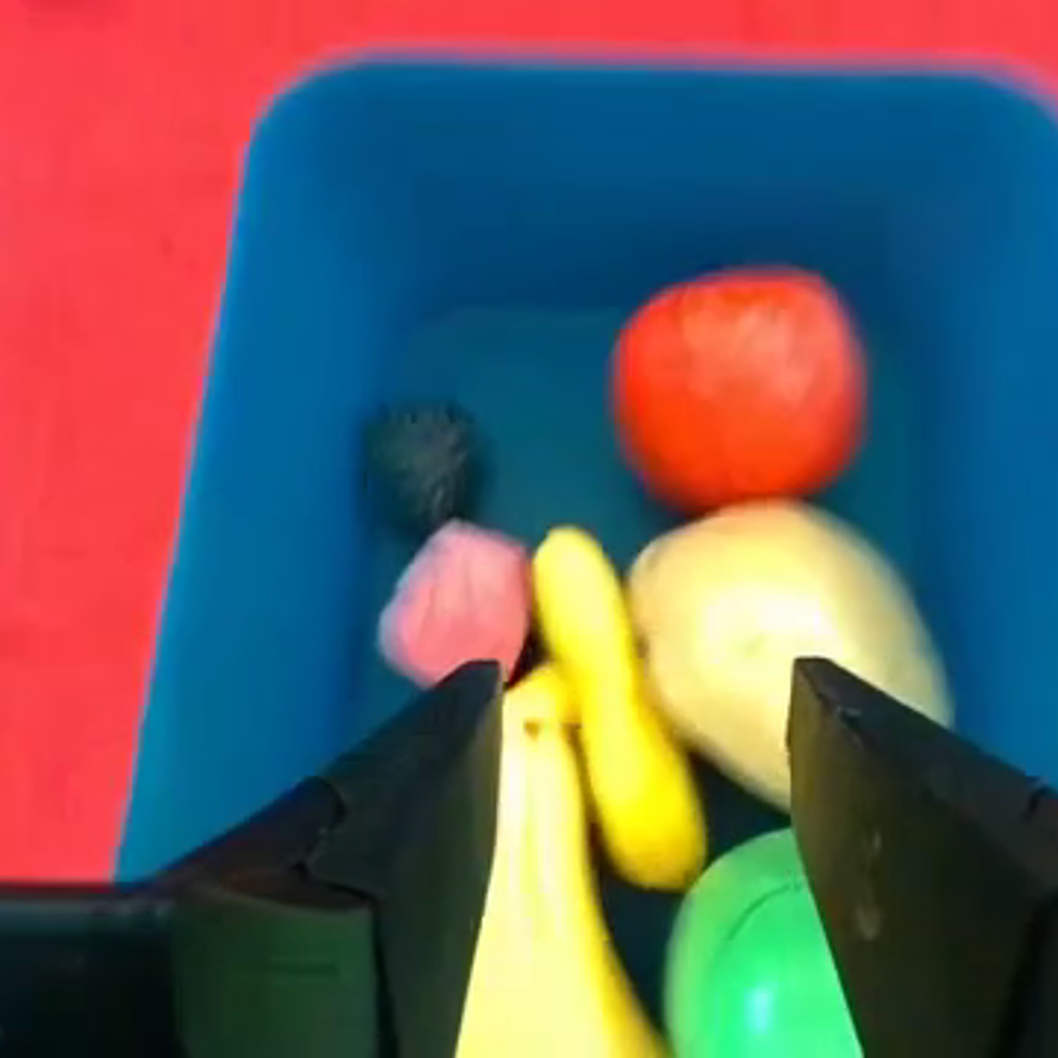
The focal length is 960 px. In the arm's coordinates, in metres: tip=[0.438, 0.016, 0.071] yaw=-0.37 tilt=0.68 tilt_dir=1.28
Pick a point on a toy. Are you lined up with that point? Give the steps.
Toy: pixel (742, 368)
Spot straight below the gripper: (647, 755)
Offset right in the picture ≈ 0.017 m
Offset up in the picture ≈ 0.060 m
Picture right, in the arm's axes = (cos(yaw), sin(yaw)) = (cos(-0.37), sin(-0.37)) = (0.932, -0.362)
Picture up, in the arm's axes = (-sin(yaw), cos(yaw)) = (0.362, 0.932)
Move = offset right × picture right + offset up × picture up = 0.017 × (0.932, -0.362) + 0.060 × (0.362, 0.932) = (0.038, 0.050) m
Goal = tip + move = (0.438, 0.016) + (0.038, 0.050) = (0.476, 0.066) m
Length of the move = √(0.038² + 0.050²) = 0.063 m
Lined up (within 0.02 m)? 0.063 ≥ 0.02, so no
